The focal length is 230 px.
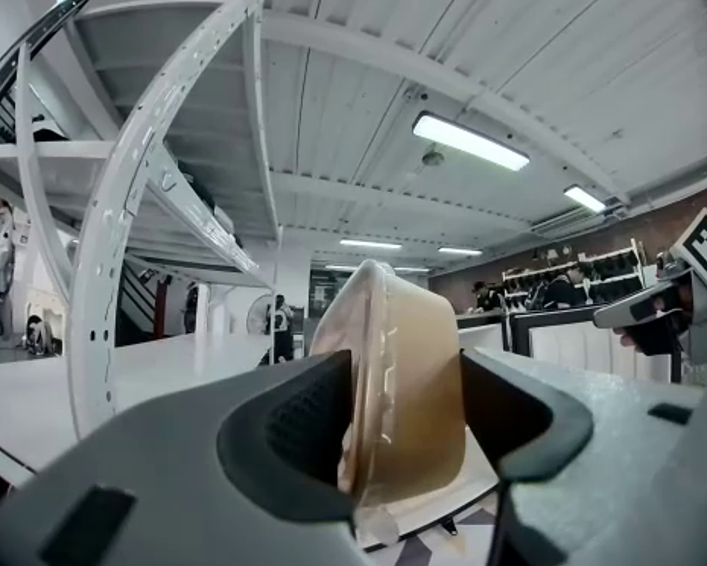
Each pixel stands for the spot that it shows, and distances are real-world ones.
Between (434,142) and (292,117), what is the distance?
1.336 m

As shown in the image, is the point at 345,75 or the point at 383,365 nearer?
the point at 383,365

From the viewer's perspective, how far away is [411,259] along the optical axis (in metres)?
5.173

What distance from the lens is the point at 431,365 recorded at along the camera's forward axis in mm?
87

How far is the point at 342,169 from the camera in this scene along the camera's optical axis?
103.16 inches

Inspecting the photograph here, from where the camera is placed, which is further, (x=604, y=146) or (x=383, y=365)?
(x=604, y=146)

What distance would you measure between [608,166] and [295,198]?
463.9 centimetres

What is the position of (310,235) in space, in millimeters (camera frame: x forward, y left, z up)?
(4940, 938, 1015)

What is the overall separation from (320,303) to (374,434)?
18.069ft

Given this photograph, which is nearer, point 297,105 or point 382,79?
point 382,79

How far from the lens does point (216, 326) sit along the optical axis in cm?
196.9

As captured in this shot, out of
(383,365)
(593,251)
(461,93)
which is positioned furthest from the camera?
(593,251)

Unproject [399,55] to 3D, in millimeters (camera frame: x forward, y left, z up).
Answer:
(990, -218, 1408)

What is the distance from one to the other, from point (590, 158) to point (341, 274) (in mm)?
5253

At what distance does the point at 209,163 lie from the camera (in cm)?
89.1

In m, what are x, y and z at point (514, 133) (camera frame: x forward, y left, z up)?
(1.580, -1.547, 1.449)

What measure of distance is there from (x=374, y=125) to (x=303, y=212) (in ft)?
7.918

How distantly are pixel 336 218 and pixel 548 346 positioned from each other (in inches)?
160.66

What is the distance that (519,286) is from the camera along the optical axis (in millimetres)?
3883

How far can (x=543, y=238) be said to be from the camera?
362.9 cm

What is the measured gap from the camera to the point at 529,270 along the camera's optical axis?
146.76 inches

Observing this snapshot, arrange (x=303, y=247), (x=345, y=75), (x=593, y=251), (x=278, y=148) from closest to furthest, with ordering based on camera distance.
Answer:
1. (x=345, y=75)
2. (x=278, y=148)
3. (x=593, y=251)
4. (x=303, y=247)

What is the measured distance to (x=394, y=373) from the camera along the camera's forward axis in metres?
0.081
